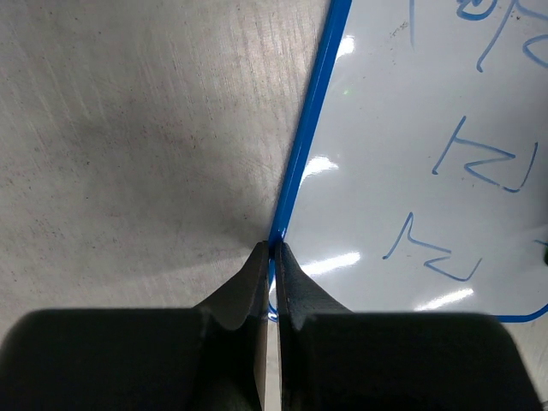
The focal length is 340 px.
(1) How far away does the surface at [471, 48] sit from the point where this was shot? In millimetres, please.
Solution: The camera is 125 millimetres from the surface at [471, 48].
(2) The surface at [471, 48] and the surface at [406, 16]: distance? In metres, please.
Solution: That's roughly 0.032 metres.
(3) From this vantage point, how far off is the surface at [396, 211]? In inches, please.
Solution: 6.1 inches from the camera.
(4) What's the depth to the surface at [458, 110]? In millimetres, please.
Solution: The depth is 135 millimetres.
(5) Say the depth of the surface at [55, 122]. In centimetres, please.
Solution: 11.1 centimetres from the camera.
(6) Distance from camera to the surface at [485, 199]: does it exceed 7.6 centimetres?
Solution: Yes
